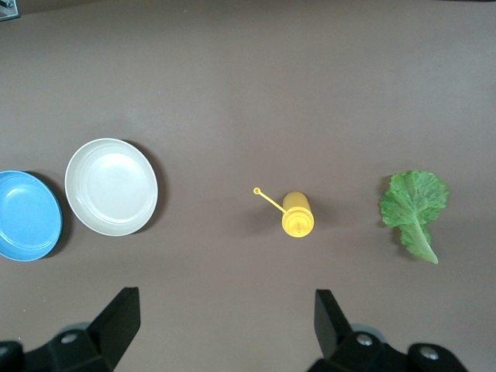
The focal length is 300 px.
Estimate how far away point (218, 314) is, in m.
0.64
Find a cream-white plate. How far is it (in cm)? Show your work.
Location: (111, 180)
Edge pixels: (111, 139), (111, 235)
Span in the image = 235 - 139 = 96 px
Physical span ≈ 19.6 cm
Depth = focal length · physical span / span in the image = 300 · 19.6 / 96 = 61.2 cm
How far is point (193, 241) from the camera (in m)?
0.62
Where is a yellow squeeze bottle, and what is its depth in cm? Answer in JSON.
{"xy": [298, 221], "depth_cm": 43.6}
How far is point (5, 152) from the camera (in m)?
0.64
